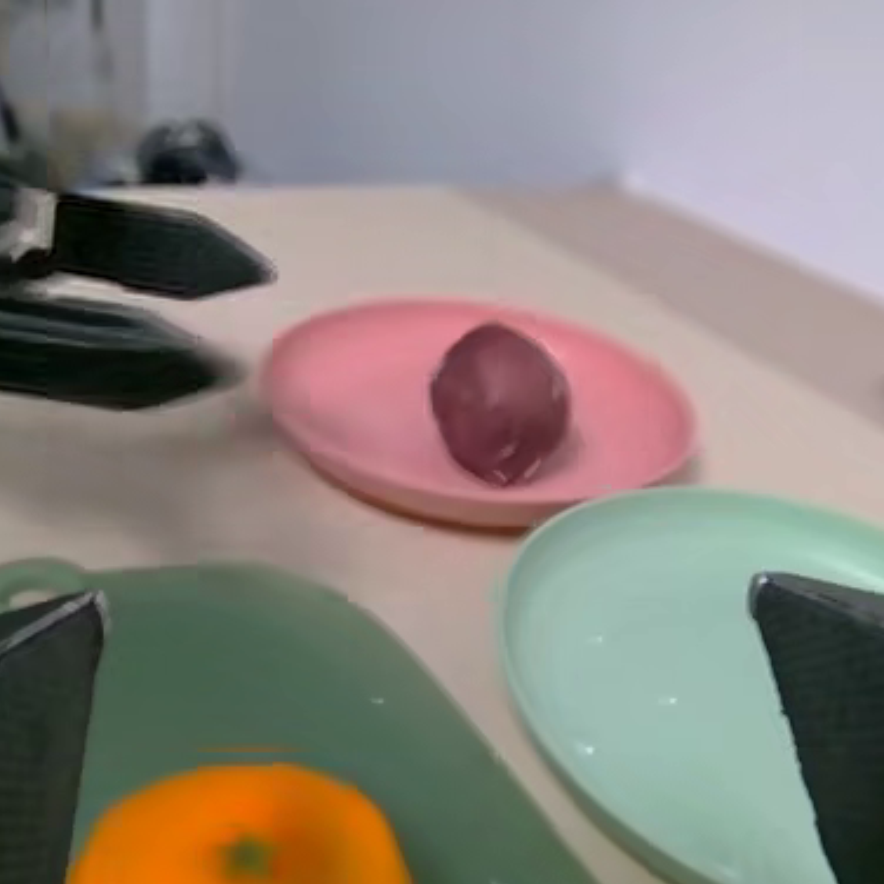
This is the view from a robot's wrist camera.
Question: Grasp planning: width of the fruit at (501, 405) (millimeters)?
Answer: 59

